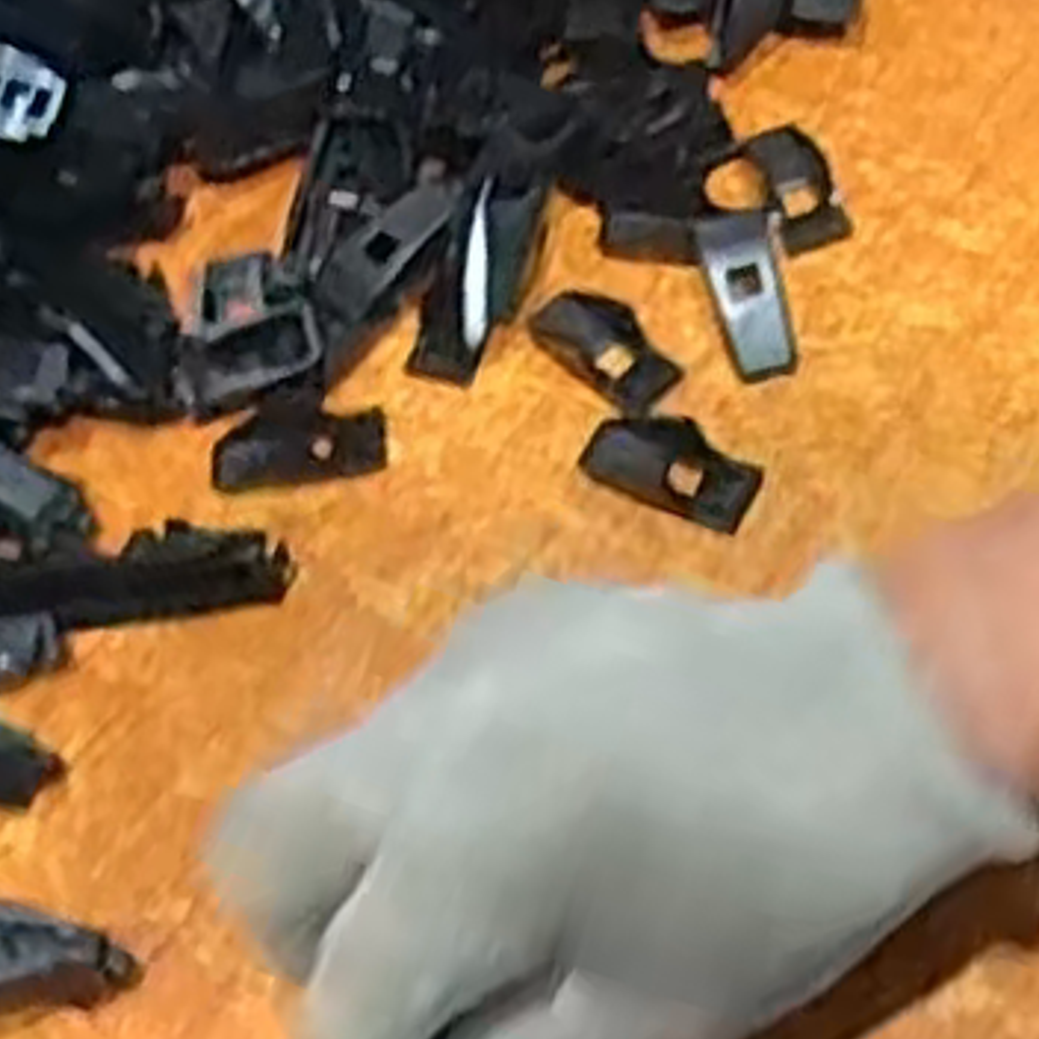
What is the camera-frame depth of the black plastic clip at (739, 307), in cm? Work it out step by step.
Edges: (726, 214), (772, 379)
Actual span parallel to the image plane ≈ 4.2 cm
Apparent span = √((772 − 726)² + (379 − 214)²) = 171 px
Focal length ≈ 1840 px
Distance = focal length × actual span / apparent span = 1840 × 4.2 / 171 = 45.2 cm
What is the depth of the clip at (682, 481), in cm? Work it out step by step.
Edges: (595, 429), (753, 503)
Actual span parallel to the image plane ≈ 4.0 cm
Apparent span = √((753 − 595)² + (503 − 429)²) = 174 px
Distance = focal length × actual span / apparent span = 1840 × 4.0 / 174 = 42.3 cm
